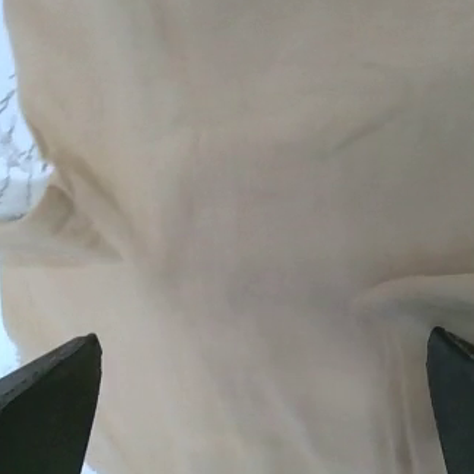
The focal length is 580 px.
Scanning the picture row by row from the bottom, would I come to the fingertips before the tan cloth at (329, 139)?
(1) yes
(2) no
1
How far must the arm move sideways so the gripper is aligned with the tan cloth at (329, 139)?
0.018 m right
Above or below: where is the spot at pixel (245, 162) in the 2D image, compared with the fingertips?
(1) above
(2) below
1
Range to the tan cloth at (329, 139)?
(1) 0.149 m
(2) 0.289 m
1
